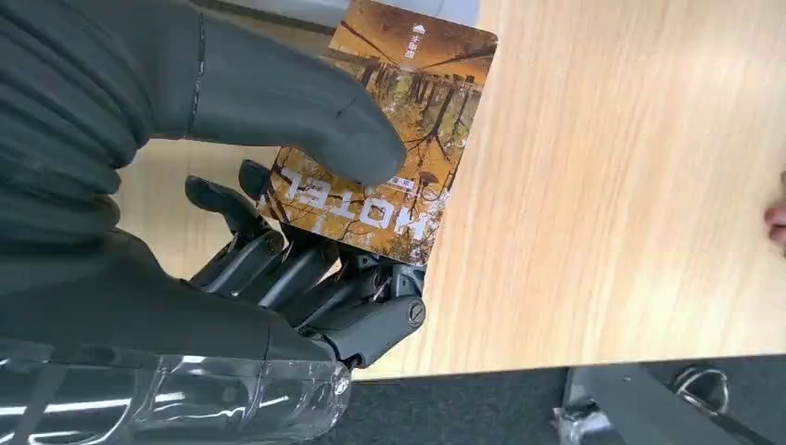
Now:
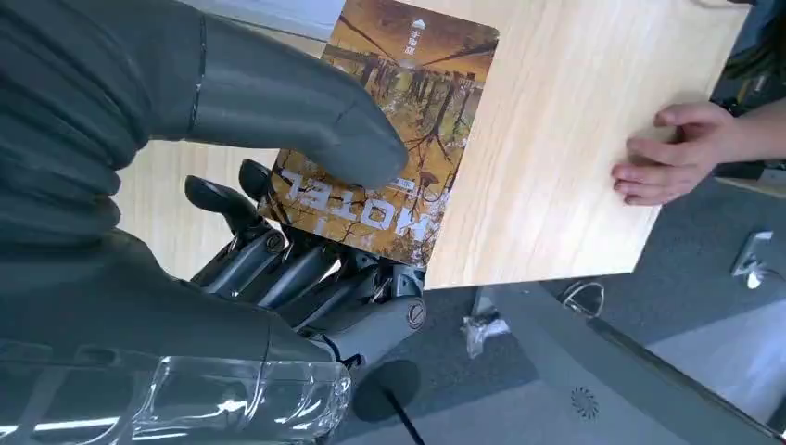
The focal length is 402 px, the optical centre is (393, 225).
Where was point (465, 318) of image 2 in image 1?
[556, 409]
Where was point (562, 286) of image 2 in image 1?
[670, 372]
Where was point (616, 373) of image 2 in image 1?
out of view
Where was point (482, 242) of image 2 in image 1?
[603, 302]
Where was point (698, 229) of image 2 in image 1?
out of view
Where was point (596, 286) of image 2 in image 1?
[714, 374]
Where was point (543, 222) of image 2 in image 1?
[680, 277]
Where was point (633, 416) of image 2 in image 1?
out of view
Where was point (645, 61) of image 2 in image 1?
out of view
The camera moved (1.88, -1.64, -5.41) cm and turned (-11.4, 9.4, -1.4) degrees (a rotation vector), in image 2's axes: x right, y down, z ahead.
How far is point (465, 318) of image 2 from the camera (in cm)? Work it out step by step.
Same point in image 1: (556, 409)
Lens distortion: small
Corrected for the turn = (556, 409) rotated by (11.4, -9.4, 1.4) degrees = (472, 316)
Disparity in x = 472 - 465 = 7 px, too small to triangulate
Estimated depth: about 154.7 cm
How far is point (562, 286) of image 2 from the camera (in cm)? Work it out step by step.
Same point in image 1: (670, 372)
Lens distortion: small
Corrected for the turn = (670, 372) rotated by (11.4, -9.4, 1.4) degrees = (569, 283)
Disparity in x = 569 - 562 = 7 px, too small to triangulate
Estimated depth: about 175.0 cm
